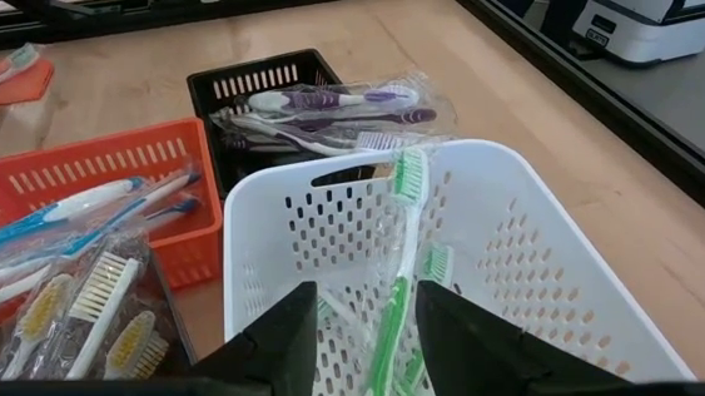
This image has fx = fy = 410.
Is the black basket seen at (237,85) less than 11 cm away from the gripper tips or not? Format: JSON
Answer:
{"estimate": false}
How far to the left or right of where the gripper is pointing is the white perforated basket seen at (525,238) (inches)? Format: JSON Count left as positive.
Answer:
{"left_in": -3.4}
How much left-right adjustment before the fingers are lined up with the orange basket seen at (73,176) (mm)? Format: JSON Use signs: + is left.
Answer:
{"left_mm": 187}
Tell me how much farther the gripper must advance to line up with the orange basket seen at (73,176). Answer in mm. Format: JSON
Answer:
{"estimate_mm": 179}
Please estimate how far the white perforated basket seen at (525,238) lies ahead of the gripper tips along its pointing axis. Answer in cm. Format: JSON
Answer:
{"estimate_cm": 8.8}
